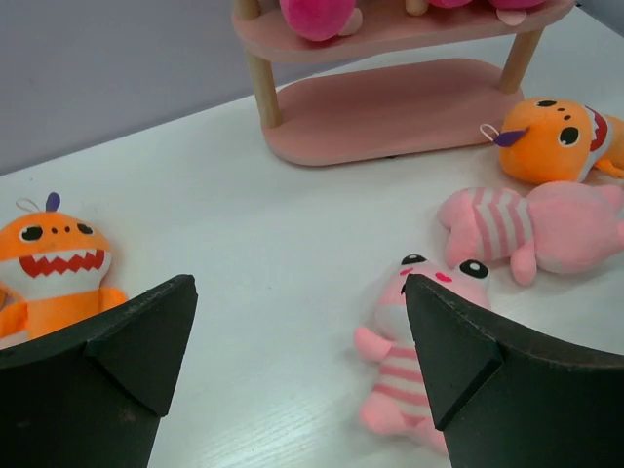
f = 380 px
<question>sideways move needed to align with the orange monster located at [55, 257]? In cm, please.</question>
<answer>28.2 to the left</answer>
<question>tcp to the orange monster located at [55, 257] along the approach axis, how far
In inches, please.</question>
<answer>6.6</answer>
